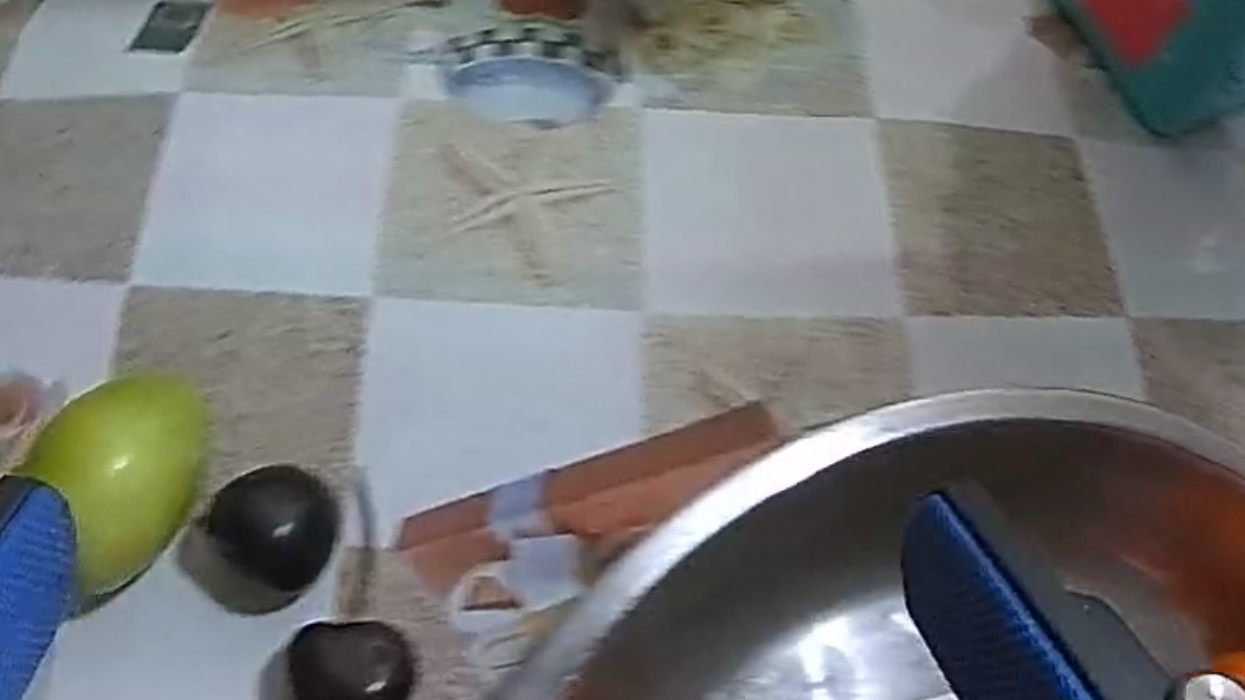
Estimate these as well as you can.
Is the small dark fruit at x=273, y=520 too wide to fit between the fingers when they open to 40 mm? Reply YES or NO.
NO
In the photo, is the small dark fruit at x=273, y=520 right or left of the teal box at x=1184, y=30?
Left
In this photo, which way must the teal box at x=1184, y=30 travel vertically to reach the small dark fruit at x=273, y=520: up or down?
Down
